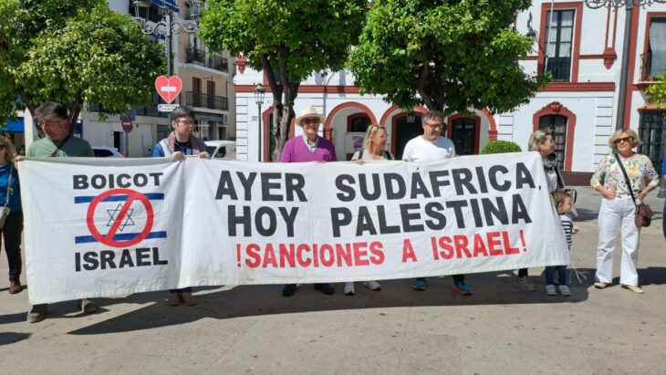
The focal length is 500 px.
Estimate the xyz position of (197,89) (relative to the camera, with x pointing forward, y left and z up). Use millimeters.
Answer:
(42844, 11585, 8348)

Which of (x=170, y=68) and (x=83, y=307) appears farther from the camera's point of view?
(x=170, y=68)

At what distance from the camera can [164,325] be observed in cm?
450

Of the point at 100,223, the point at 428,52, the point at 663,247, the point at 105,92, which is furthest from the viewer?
the point at 105,92

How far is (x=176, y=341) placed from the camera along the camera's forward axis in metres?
4.13

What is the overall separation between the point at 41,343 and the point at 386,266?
10.1 feet

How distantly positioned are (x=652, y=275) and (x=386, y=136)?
4055 mm

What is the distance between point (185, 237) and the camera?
15.4ft

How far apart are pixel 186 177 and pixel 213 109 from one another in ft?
135

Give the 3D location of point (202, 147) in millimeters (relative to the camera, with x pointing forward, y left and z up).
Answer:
(5305, 1376, 425)

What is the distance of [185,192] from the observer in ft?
15.6

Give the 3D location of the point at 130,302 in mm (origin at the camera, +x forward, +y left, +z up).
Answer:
(5129, 2078, -1177)

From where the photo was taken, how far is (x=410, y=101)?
11.7m

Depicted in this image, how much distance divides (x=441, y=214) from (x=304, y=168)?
1.46 metres

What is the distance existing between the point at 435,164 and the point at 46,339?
3883 millimetres

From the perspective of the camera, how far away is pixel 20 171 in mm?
4293

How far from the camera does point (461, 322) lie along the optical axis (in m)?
4.62

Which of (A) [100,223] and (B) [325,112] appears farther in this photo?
(B) [325,112]

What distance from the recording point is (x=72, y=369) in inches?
143

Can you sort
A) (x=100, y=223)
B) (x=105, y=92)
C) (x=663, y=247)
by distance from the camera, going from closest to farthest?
(x=100, y=223)
(x=663, y=247)
(x=105, y=92)

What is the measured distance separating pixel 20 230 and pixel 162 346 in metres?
2.31

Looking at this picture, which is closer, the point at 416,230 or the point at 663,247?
the point at 416,230

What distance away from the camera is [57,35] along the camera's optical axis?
1206 cm
